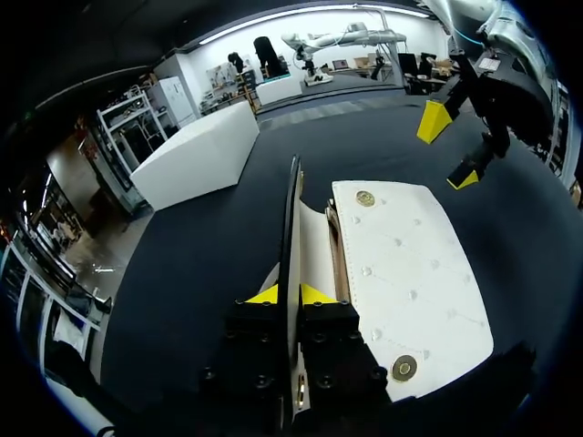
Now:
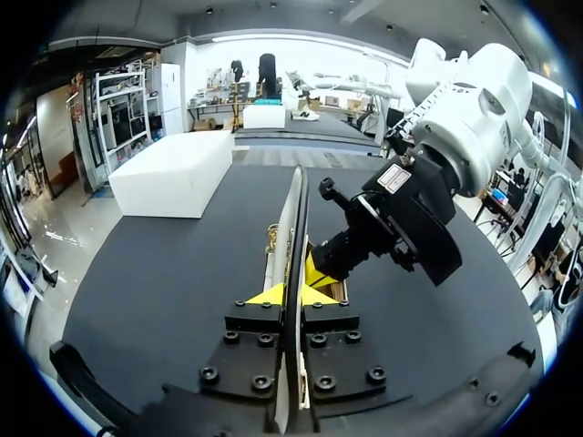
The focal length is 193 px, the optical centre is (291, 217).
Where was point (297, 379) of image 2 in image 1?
on the gripper
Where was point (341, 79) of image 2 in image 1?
[340, 34]
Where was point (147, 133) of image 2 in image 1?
hidden
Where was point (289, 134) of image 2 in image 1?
[308, 97]
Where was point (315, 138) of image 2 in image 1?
[336, 94]
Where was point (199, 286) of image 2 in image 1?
[245, 250]
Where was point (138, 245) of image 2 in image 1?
[172, 231]
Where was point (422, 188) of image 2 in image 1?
moved
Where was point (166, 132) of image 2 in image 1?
hidden
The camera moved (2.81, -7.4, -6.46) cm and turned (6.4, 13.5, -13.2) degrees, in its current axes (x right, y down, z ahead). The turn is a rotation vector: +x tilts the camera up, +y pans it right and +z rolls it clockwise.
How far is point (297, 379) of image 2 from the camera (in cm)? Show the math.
In image 1: it moves with the camera, so can't triangulate
Depth ≈ 6.9 cm
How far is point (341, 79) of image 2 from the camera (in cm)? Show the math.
In image 1: (340, 34)
Lens distortion: too large to triangulate
Depth ≈ 114.7 cm
